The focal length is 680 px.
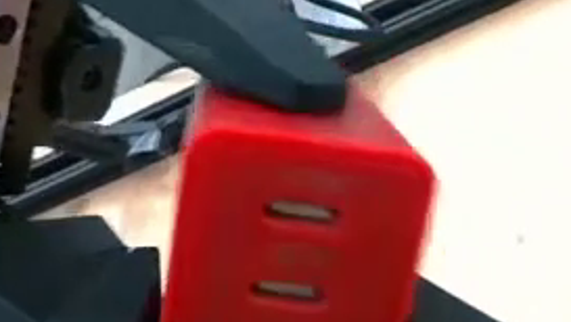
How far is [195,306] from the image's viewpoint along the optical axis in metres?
0.076

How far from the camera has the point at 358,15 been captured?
0.514 m

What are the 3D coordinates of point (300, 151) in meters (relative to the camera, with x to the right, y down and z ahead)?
(0.001, -0.001, 0.072)

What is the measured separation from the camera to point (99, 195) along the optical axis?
53.0 cm

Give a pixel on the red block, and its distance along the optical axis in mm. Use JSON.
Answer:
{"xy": [293, 304], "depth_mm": 77}

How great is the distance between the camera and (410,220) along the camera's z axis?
7.5cm

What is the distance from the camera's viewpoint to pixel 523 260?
304 mm

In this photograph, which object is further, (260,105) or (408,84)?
(408,84)

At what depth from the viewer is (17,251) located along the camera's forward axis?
13.1 cm

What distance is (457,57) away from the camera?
0.467m

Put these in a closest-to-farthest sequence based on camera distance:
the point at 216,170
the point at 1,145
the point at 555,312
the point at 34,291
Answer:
the point at 216,170, the point at 34,291, the point at 1,145, the point at 555,312

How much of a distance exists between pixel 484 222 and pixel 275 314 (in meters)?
0.272

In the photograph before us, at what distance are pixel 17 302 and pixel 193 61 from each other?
2.19 inches

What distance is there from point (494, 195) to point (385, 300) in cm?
28.1

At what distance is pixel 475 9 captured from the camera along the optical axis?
0.495 metres

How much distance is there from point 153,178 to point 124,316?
0.444 m

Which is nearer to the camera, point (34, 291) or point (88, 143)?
point (34, 291)

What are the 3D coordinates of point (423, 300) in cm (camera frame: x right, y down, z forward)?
(1.7, 1.7, 8.8)
